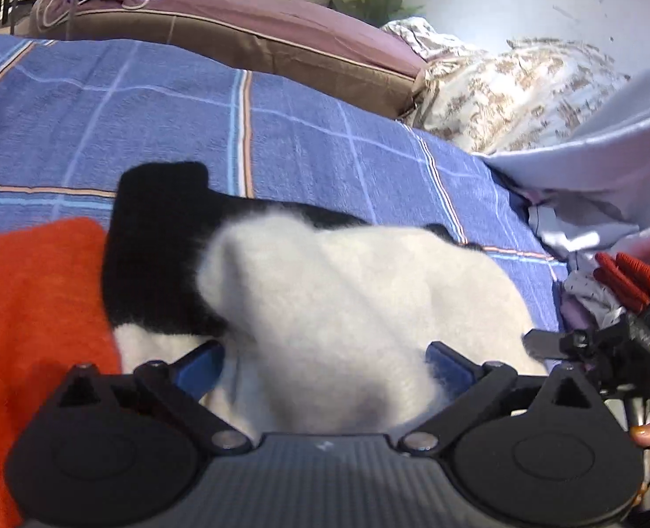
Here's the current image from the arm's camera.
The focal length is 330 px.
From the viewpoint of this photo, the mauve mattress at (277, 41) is 67.8 cm away.
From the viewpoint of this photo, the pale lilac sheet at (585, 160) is 41.7 cm away.
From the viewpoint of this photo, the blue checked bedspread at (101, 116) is 23.5 cm away.
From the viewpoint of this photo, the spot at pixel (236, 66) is 68.8 cm away.
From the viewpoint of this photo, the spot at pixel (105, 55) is 26.7 cm away.
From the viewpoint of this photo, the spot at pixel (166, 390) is 7.7 cm away.
